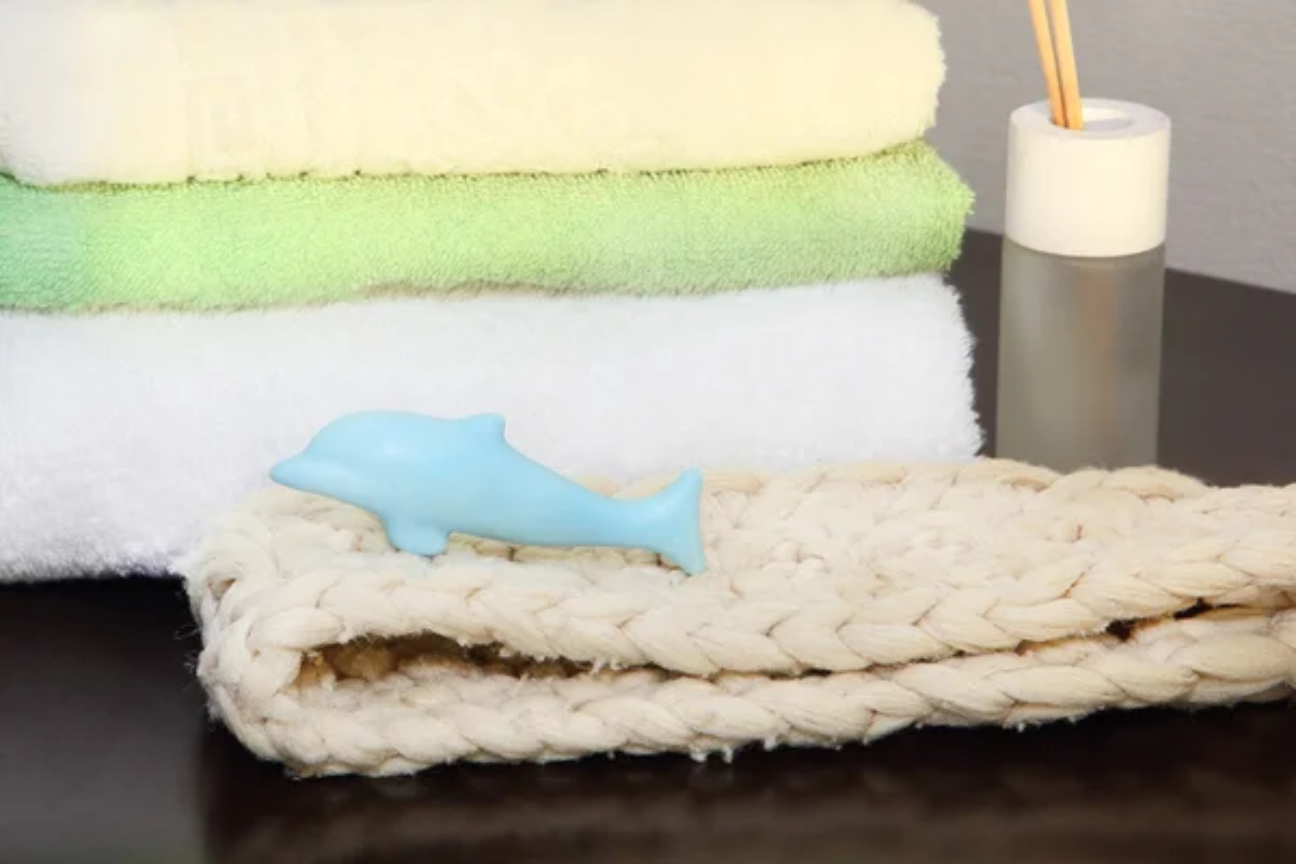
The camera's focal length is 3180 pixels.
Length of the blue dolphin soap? close to 9.7 centimetres
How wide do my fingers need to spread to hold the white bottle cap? roughly 4.2 centimetres
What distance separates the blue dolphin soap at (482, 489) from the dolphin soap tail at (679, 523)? Just about 4.7 centimetres.
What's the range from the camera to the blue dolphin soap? 72.2 centimetres, roughly.
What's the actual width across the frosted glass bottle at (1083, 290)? Somewhere near 4.1 centimetres.
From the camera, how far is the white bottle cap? It's roughly 80.8 centimetres from the lens.
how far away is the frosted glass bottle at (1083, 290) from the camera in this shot 82.0 centimetres from the camera.
